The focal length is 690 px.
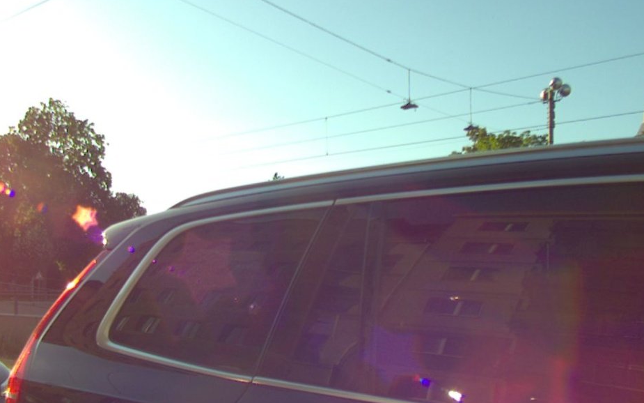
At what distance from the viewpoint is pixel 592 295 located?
1290 millimetres

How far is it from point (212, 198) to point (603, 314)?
1067 millimetres

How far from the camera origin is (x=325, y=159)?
6.23ft

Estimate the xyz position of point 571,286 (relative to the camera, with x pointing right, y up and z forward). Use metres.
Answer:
(0.47, -0.16, 1.42)

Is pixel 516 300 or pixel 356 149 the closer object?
pixel 516 300

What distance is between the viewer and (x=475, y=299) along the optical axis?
59.1 inches

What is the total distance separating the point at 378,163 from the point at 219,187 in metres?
0.50

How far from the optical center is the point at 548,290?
1430 mm

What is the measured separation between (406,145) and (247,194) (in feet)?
1.27

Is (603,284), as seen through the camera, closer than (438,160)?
Yes

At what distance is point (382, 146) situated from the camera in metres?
1.67

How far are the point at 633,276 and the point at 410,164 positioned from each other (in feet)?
1.71

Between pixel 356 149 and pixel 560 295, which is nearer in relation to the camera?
pixel 560 295

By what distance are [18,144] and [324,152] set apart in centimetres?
6769

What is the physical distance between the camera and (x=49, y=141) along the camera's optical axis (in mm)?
63762

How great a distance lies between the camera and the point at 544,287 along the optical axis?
4.48 ft

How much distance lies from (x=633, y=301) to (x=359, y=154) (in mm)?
717

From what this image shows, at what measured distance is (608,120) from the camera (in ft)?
5.12

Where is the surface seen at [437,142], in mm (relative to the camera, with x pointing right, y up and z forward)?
(251, 125, 1651)

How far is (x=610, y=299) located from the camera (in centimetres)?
123

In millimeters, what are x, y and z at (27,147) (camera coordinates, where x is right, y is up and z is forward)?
(-30213, 5614, 68678)

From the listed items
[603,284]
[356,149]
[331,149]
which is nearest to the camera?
[603,284]

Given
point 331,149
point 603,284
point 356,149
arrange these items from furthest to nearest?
point 331,149 > point 356,149 > point 603,284
